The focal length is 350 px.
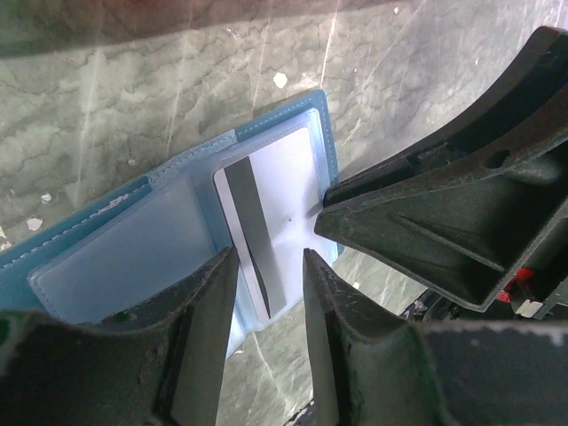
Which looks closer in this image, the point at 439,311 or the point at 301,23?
the point at 301,23

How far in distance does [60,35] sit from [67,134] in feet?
0.093

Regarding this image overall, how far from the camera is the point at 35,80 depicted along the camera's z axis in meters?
0.099

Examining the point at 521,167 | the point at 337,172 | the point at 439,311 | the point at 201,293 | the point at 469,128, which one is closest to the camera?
the point at 201,293

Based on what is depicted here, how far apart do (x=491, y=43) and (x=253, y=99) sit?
0.869 feet

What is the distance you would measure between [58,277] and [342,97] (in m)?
0.155

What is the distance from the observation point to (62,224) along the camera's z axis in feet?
0.372

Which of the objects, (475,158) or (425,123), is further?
(425,123)

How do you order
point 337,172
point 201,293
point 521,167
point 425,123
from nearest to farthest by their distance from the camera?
point 201,293, point 521,167, point 337,172, point 425,123

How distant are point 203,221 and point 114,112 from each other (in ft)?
0.162

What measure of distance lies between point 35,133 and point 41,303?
52 mm

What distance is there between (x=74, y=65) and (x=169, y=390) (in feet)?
0.318

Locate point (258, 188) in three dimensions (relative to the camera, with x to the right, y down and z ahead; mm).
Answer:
(-11, -12, 152)

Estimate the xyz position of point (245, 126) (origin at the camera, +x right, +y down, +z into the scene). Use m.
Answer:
(-0.016, -0.038, 0.150)

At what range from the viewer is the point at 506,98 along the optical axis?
13.9 centimetres

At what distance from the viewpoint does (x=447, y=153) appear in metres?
0.153

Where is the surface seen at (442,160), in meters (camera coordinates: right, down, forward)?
(0.071, -0.025, 0.154)

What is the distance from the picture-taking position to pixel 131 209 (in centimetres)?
12.3

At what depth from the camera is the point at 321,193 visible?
0.183 meters

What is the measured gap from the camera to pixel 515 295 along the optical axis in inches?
5.68

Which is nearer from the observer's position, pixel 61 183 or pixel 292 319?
pixel 61 183

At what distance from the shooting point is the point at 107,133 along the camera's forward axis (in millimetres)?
115

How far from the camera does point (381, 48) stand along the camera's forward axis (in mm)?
199
